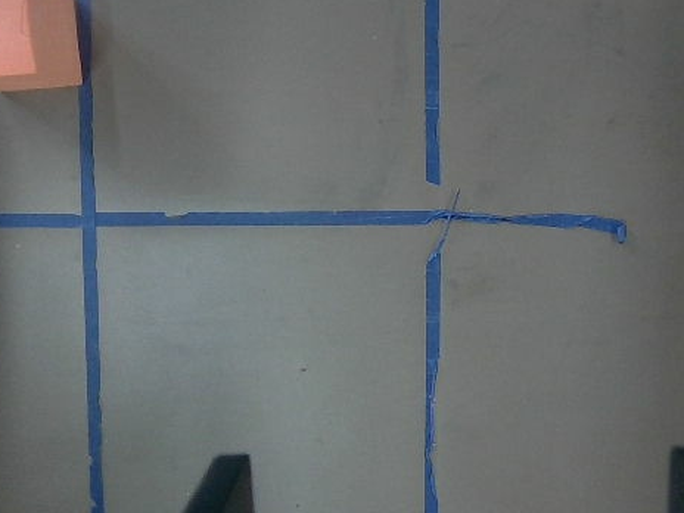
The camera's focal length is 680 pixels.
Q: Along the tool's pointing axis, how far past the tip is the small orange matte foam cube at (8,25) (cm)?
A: 27 cm
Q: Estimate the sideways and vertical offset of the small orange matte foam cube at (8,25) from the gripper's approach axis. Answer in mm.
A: left by 259 mm, then up by 150 mm
